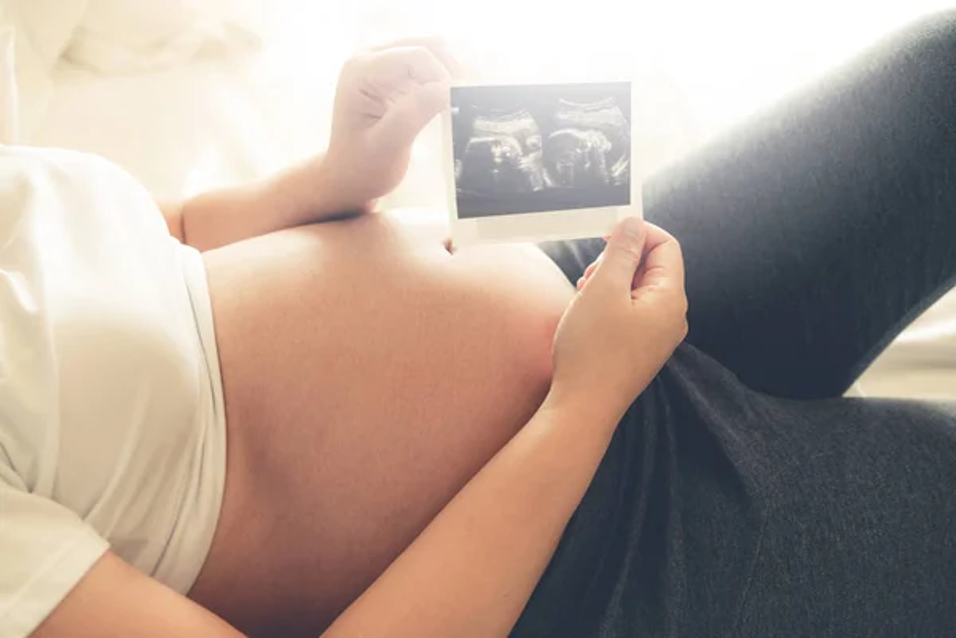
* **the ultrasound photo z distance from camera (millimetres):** 639
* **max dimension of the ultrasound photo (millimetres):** 95
